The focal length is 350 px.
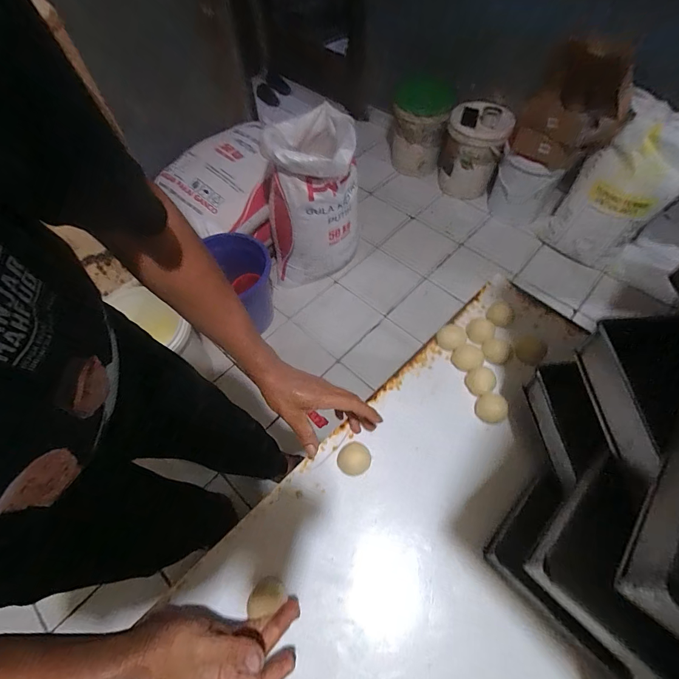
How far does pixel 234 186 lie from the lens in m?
1.509

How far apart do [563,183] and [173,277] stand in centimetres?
174.7

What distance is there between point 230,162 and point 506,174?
1.291m

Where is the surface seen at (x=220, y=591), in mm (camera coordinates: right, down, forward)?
(-145, 307, 432)

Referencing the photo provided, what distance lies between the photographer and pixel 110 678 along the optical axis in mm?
317

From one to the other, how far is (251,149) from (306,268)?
571 mm

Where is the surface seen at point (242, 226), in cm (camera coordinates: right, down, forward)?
(-41.7, -48.5, 152.6)

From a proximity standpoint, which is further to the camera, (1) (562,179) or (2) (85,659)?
(1) (562,179)

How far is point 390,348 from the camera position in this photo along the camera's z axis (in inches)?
63.39

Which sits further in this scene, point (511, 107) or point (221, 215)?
point (511, 107)

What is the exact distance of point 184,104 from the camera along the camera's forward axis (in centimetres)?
149.5

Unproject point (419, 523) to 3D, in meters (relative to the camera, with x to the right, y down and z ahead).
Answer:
(0.106, 0.243, 0.467)

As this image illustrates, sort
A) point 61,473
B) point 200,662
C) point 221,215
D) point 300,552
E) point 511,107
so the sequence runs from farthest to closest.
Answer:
point 511,107 → point 221,215 → point 300,552 → point 200,662 → point 61,473

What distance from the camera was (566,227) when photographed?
161.2cm

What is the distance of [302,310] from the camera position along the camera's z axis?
1.682m

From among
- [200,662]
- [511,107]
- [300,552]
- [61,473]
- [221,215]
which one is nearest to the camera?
[61,473]

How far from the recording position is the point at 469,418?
0.537m

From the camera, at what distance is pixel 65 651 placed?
1.050 feet

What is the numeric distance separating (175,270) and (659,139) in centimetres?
173.5

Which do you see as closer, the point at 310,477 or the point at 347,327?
the point at 310,477

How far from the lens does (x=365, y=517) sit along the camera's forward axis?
1.550ft

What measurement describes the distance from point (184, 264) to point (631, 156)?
66.56 inches

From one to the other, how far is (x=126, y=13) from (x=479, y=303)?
1650 millimetres
